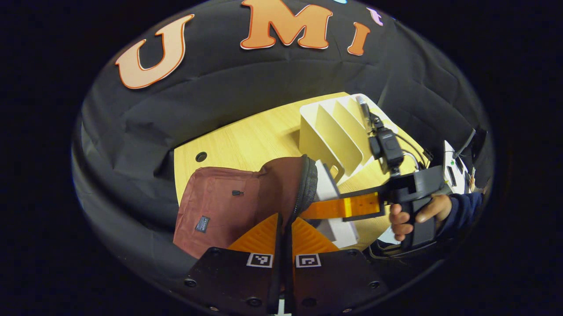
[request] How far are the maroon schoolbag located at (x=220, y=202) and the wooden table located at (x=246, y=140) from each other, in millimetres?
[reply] 319 millimeters
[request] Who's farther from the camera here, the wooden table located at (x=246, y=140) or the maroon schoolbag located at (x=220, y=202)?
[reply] the wooden table
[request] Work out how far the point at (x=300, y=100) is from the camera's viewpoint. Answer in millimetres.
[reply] 711 millimeters
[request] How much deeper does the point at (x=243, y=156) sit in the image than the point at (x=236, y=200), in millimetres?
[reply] 171 millimeters
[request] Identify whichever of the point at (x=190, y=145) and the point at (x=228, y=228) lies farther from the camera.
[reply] the point at (x=190, y=145)
